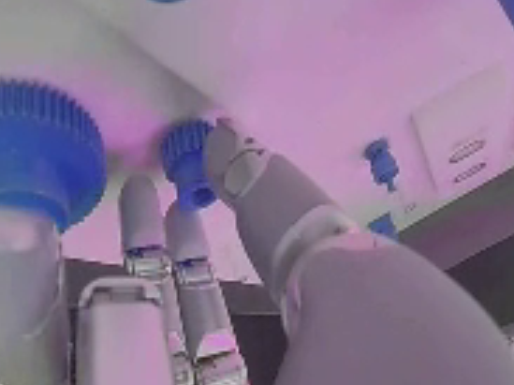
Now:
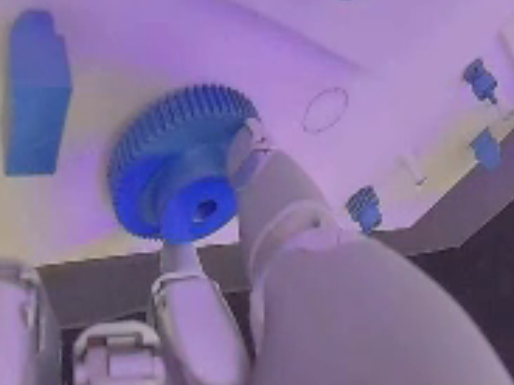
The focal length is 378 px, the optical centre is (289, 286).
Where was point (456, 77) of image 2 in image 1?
[355, 151]
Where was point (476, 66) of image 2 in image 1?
[379, 145]
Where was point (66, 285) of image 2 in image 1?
out of view
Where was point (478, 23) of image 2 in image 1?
[385, 99]
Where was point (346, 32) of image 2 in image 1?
[195, 56]
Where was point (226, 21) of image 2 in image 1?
[48, 4]
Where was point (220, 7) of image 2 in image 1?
out of view
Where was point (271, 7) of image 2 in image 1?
out of view
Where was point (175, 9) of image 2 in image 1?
out of view
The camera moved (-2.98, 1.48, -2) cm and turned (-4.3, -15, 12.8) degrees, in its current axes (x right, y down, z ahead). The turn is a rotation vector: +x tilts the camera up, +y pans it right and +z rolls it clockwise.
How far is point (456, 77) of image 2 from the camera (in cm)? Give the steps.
Match in image 1: (355, 151)
Lens distortion: too large to triangulate
Depth by eye ≈ 18.7 cm
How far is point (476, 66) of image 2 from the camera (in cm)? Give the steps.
Match in image 1: (379, 145)
Lens distortion: too large to triangulate
Depth by eye ≈ 18.2 cm
